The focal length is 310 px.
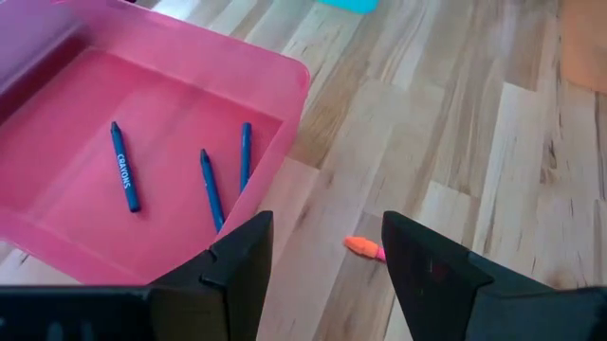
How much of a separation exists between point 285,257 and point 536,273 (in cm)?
18.8

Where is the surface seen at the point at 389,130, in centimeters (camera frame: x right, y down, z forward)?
(7.7, -4.0, 28.2)

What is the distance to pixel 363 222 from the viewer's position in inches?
9.53

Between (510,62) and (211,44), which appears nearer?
(211,44)

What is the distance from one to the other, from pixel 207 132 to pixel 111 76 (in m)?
0.121

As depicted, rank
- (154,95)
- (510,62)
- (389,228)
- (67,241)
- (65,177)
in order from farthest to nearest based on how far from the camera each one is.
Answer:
(510,62)
(154,95)
(65,177)
(67,241)
(389,228)

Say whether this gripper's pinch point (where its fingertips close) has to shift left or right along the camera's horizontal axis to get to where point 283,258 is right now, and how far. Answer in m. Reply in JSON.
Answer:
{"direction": "left", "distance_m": 0.027}

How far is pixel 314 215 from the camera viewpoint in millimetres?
244

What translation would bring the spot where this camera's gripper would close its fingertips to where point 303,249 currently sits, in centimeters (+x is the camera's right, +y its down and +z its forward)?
(-1.2, 3.8, 12.2)

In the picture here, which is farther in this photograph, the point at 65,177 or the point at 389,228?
the point at 65,177

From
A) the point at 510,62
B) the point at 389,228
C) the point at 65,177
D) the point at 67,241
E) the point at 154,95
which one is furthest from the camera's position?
the point at 510,62

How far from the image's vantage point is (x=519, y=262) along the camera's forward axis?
0.758 ft

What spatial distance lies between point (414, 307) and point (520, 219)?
0.217 meters

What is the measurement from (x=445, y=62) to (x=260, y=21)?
20.7 centimetres

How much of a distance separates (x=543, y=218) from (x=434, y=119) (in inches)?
4.75

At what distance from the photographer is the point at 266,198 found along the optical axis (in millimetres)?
248

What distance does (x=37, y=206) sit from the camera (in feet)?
0.784

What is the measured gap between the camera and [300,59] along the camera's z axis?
319 mm

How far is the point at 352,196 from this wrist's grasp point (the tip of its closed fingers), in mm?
145

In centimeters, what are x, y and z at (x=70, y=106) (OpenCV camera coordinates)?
(-21.7, -6.2, 28.0)

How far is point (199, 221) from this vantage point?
0.777 feet

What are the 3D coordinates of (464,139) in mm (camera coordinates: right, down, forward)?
(145, -31, 280)

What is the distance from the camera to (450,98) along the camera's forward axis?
0.989ft

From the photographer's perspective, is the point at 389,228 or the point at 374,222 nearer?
the point at 389,228

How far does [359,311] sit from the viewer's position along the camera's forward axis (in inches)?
8.39

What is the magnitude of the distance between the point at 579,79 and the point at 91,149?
481 mm

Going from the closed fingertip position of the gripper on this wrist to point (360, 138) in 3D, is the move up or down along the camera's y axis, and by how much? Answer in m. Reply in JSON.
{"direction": "up", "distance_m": 0.050}
